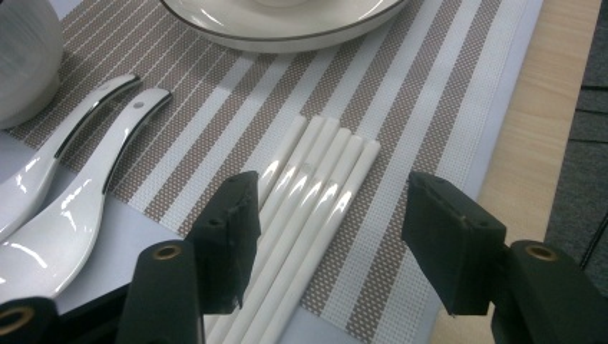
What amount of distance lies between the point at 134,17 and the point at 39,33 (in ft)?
0.264

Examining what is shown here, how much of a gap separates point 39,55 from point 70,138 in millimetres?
46

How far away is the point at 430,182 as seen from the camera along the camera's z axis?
8.9 cm

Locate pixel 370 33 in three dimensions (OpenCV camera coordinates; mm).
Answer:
(43, -90, 201)

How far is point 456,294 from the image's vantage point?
0.236ft

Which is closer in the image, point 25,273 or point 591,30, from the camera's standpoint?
point 25,273

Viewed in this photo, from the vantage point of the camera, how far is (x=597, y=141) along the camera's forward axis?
2.769 ft

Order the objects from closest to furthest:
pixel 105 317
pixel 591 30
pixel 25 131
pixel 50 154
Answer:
pixel 105 317 < pixel 50 154 < pixel 25 131 < pixel 591 30

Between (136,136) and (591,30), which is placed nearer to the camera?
(136,136)

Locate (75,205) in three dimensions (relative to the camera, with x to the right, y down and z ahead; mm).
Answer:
(-112, 16, 152)

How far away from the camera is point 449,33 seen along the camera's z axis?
196 mm

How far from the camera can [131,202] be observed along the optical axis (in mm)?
163

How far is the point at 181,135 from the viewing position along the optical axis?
0.179 metres

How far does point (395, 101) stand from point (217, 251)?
0.463 ft

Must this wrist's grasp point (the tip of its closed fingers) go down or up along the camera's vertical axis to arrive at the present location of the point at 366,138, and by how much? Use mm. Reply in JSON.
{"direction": "up", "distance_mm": 25}

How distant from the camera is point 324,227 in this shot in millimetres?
143

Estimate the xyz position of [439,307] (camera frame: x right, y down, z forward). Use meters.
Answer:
(0.057, 0.057, 0.131)

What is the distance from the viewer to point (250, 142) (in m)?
0.173

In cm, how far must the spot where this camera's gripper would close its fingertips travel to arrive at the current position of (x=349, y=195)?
3.9

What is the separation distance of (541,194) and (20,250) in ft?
0.854

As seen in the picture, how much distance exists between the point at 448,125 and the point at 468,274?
11.6cm

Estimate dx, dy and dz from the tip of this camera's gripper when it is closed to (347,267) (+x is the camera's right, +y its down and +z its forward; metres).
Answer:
(0.011, 0.036, 0.027)

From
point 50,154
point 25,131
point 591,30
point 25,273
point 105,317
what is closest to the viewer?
point 105,317

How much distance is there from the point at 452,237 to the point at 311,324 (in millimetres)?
82

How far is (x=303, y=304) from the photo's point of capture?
0.135 m

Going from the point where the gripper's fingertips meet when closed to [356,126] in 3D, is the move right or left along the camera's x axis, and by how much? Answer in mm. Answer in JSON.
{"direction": "right", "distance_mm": 20}

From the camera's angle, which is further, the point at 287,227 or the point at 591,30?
the point at 591,30
